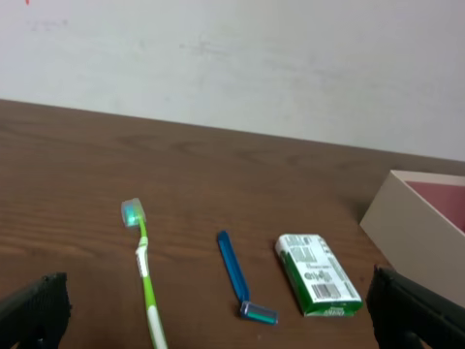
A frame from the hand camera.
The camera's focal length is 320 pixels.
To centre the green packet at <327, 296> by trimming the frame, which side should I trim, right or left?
left
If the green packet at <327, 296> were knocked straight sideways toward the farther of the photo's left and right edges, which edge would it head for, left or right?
left
